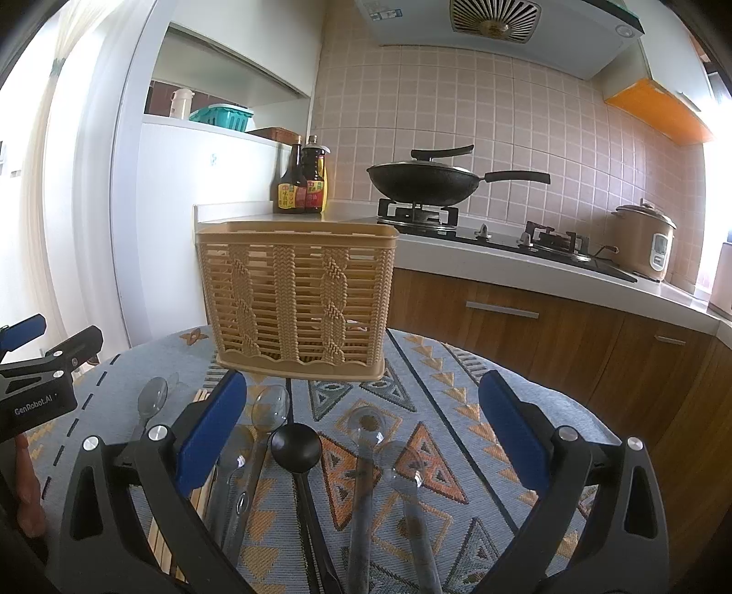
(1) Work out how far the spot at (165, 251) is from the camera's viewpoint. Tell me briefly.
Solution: Somewhere near 519 mm.
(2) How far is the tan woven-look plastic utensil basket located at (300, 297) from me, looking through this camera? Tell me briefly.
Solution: 244 mm from the camera.
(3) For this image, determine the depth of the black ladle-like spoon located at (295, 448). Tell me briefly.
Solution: 177 mm or so.
